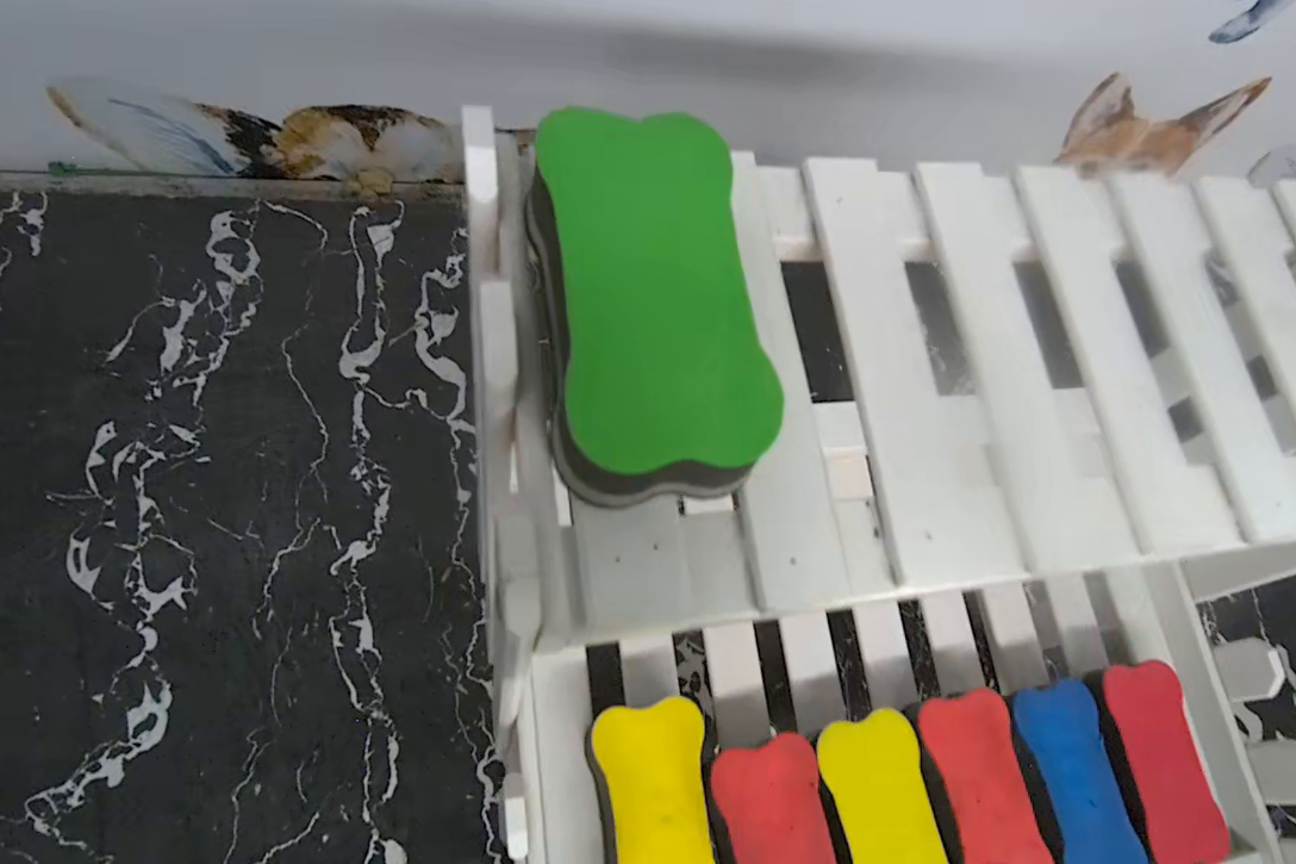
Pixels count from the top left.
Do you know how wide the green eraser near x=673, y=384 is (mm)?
33 mm.
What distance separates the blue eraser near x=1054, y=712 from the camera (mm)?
297 mm.
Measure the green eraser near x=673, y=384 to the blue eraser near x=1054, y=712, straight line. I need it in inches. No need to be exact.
9 in.
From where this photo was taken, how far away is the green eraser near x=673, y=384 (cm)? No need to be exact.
14 cm.
